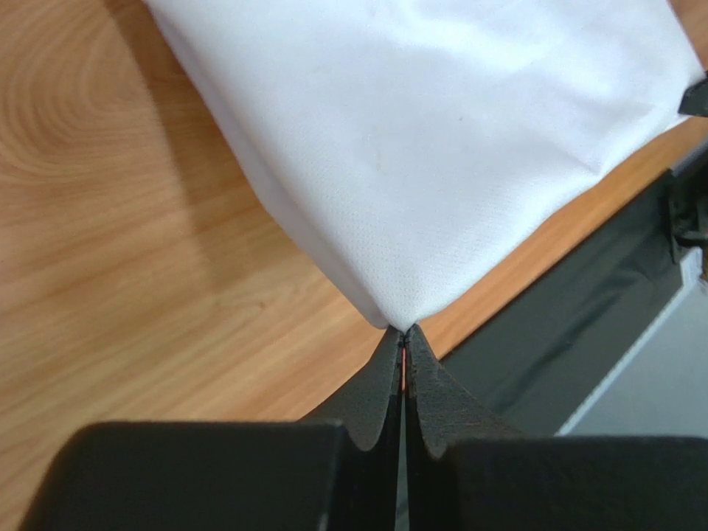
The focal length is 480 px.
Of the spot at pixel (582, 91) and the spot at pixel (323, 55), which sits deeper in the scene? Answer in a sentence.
For the spot at pixel (582, 91) versus the spot at pixel (323, 55), the deeper object is the spot at pixel (582, 91).
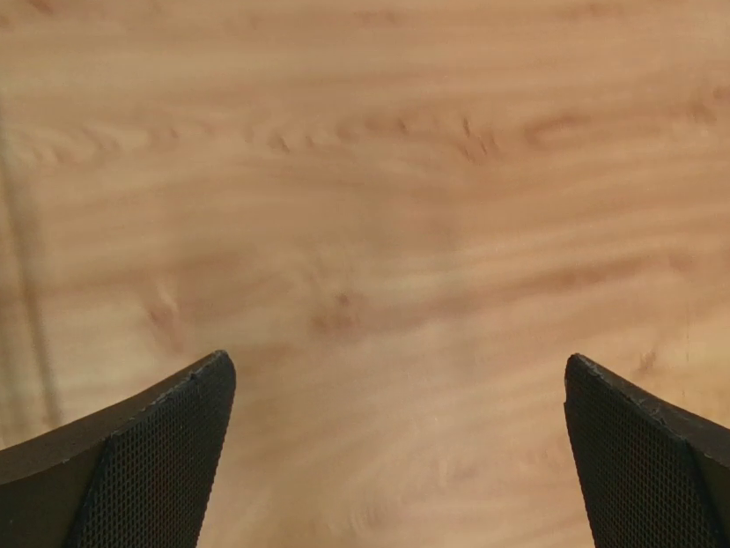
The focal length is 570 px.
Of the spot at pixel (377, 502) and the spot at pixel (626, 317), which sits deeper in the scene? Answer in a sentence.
For the spot at pixel (377, 502) versus the spot at pixel (626, 317), the deeper object is the spot at pixel (626, 317).
